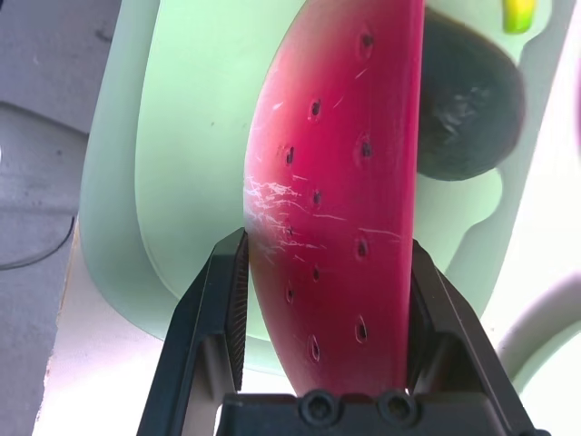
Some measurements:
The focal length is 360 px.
Give an estimate of the distance between pixel [337, 239] and pixel [387, 372]. Report lengths in m. Number only.
0.036
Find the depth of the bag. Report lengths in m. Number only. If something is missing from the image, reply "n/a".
n/a
camera to the watermelon wedge distance pls
Report lengths in m. Number only. If something is missing from the image, reply "n/a".
0.096
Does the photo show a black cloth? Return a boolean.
False
